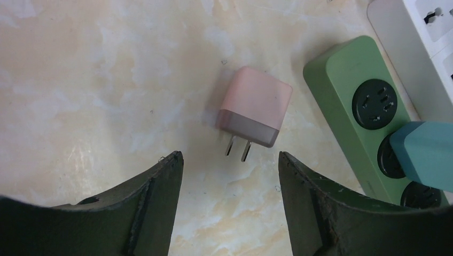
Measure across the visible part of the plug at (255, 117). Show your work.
Physical size ≈ 4.2 cm
Opposite edges: (221, 105), (280, 127)
Size in the image = √((280 - 221)² + (127 - 105)²) = 63 px
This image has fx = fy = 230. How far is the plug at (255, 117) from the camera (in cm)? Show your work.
Distance = focal length · physical size / size in the image = 230 · 4.2 / 63 = 15.3 cm
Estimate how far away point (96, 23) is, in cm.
15.4
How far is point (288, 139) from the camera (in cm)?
18.7
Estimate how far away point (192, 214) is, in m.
0.18
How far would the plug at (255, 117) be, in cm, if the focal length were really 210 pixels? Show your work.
Distance = focal length · physical size / size in the image = 210 · 4.2 / 63 = 14.0 cm
